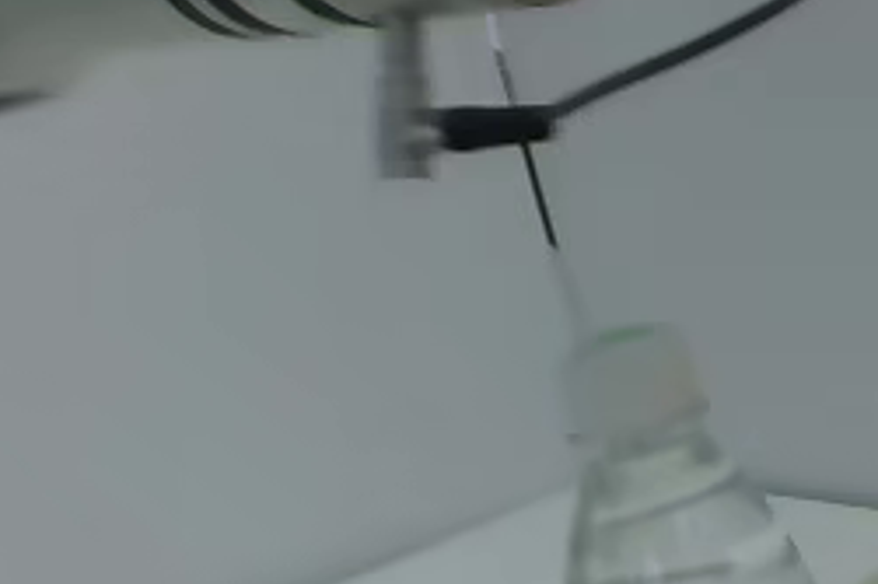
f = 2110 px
the cap breadth (cm):
2.9
camera depth of the cap (cm):
46.2
